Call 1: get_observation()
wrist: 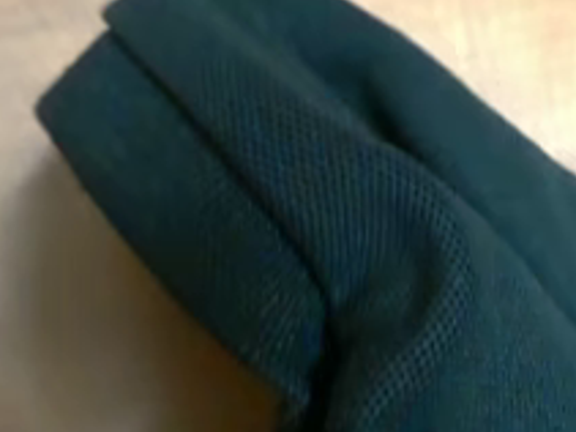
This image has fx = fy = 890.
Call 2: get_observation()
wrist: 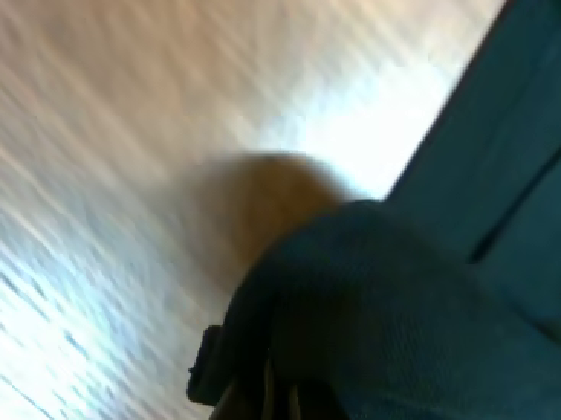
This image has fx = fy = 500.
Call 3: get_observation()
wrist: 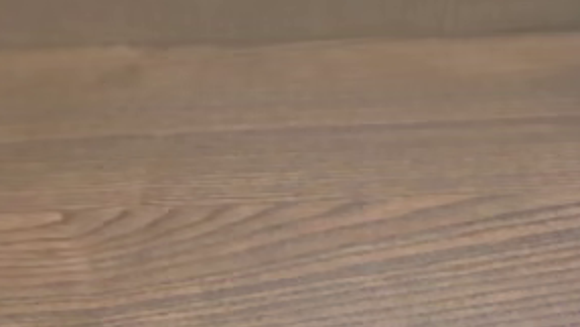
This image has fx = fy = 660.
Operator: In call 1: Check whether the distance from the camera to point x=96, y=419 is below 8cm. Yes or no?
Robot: No.
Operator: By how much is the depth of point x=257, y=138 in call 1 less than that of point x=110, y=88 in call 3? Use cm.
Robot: 40.5cm.
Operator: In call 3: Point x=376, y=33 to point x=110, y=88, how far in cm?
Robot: 25.9cm.
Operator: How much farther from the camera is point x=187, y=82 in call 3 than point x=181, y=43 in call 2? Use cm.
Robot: 43.1cm.
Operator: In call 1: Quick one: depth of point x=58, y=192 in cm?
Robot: 17.3cm.
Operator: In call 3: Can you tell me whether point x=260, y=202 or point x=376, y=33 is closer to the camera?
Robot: Point x=260, y=202.
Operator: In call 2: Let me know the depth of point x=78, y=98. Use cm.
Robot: 11.5cm.
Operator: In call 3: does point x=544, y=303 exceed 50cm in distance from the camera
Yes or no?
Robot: No.
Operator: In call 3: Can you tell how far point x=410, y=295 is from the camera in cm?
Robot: 34.9cm.
